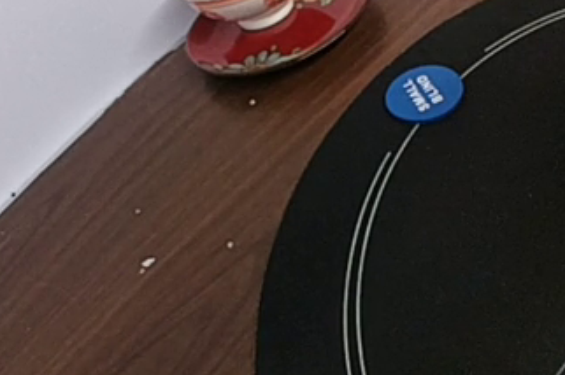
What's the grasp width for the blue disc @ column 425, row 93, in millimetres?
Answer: roughly 48 mm
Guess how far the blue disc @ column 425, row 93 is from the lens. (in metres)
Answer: roughly 0.346 m
